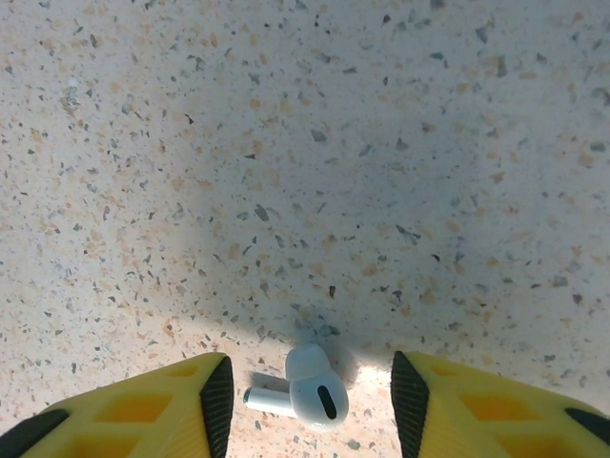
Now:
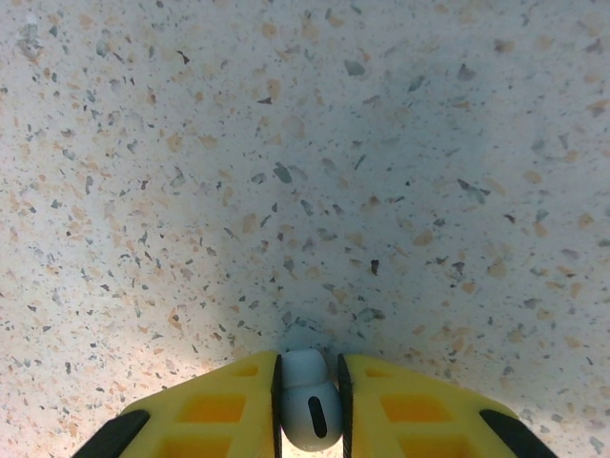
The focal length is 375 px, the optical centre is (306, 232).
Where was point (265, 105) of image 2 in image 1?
[250, 159]
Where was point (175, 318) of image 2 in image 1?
[169, 327]
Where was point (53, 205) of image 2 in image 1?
[75, 228]
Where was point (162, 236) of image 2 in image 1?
[163, 258]
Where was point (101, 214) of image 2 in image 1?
[114, 237]
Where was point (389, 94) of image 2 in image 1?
[344, 157]
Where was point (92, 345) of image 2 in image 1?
[97, 349]
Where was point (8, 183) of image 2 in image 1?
[39, 208]
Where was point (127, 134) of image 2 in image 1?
[140, 174]
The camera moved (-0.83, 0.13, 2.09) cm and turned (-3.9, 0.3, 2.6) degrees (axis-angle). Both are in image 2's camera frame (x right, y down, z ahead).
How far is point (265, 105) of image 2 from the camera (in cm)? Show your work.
In image 1: (250, 159)
Lens distortion: small
Without the rotation = (250, 159) rotated by (3.9, -0.3, -2.6) degrees = (243, 135)
Parallax in y = 135 - 105 = 30 px
Pixels from centre = 135 - 232 = -97 px
Depth = (focal length * move down - pixels from centre * move ahead) / parallax = (375 * 0.13 - (-97) * 2.09) / 30 = (48.75 - (-202.73)) / 30 = 251.48 / 30 = 8.4 cm
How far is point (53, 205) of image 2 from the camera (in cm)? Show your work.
In image 1: (75, 228)
Lens distortion: small
Without the rotation = (75, 228) rotated by (3.9, -0.3, -2.6) degrees = (71, 213)
Parallax in x = 71 - 53 = 18 px
Pixels from centre = 71 - 306 = -235 px
Depth = (focal length * move right - pixels from centre * move ahead) / parallax = (375 * (-0.83) - (-235) * 2.09) / 18 = (-311.25 - (-491.15)) / 18 = 179.9 / 18 = 10.0 cm
